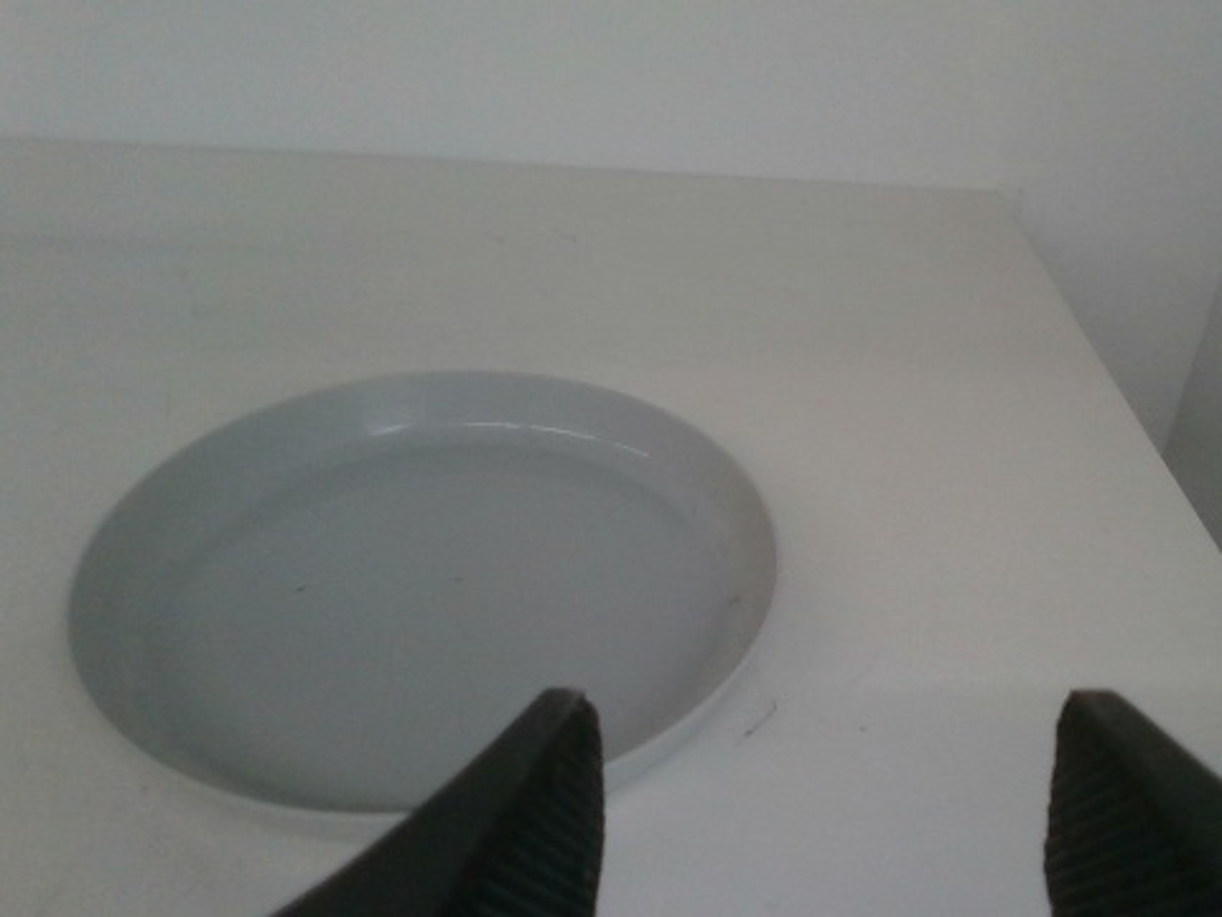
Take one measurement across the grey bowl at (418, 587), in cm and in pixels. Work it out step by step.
Actual span ~ 18.5 cm
Edges: (76, 671), (761, 502)
Span in the image = sqrt((761 - 76)**2 + (671 - 502)**2) = 706 px
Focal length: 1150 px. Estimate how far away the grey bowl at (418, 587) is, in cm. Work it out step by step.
Depth = focal length * actual span / span in the image = 1150 * 18.5 / 706 = 30.1 cm
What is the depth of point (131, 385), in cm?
41.1
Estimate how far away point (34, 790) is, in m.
0.268
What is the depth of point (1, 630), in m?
0.310
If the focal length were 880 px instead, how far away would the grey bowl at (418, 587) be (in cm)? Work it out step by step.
Depth = focal length * actual span / span in the image = 880 * 18.5 / 706 = 23.1 cm
